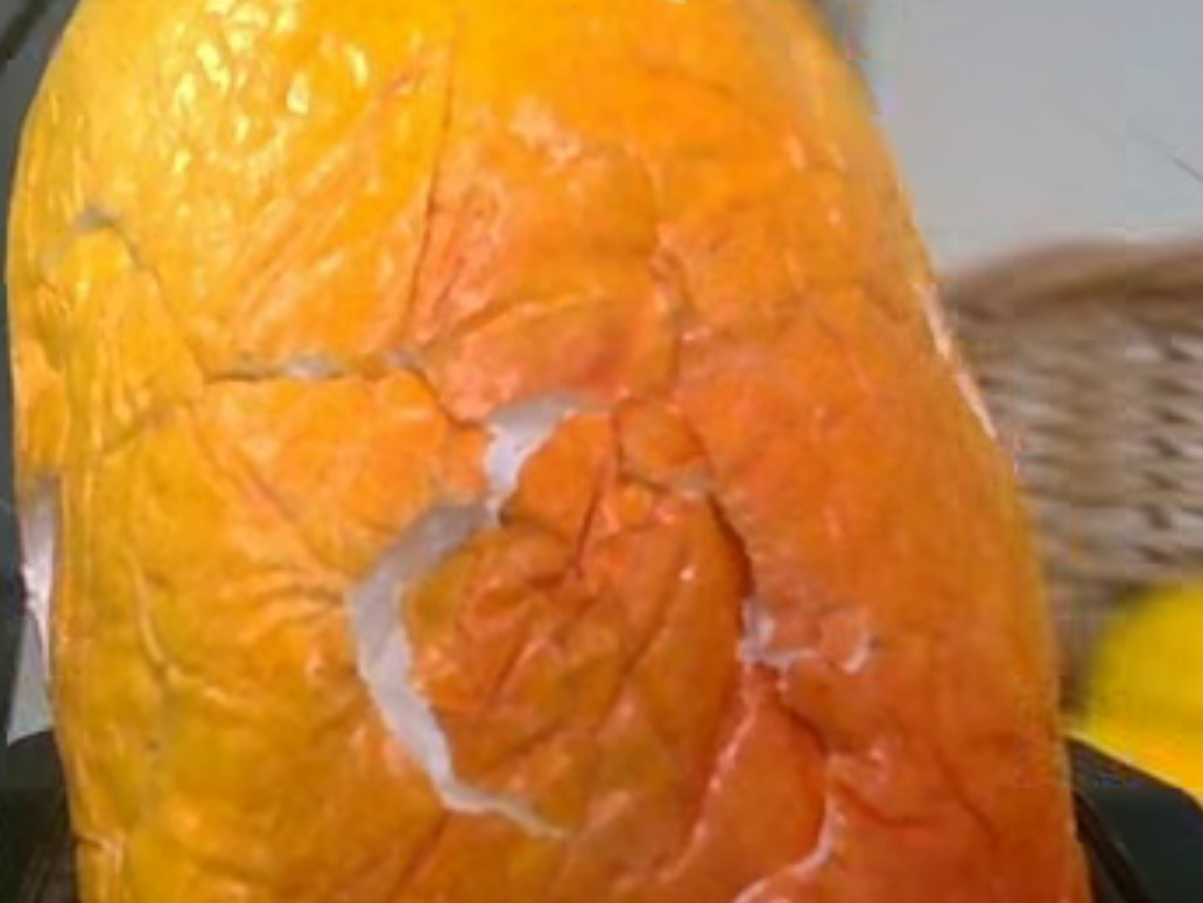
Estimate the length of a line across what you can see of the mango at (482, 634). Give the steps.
Real size ≈ 4.8 cm
Edges: (54, 689), (1036, 565)
Size in the image = sqrt((1036 - 54)^2 + (689 - 565)^2) = 990 px
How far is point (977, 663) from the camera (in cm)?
6.2
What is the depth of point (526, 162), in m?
0.061
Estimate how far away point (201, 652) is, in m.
0.061
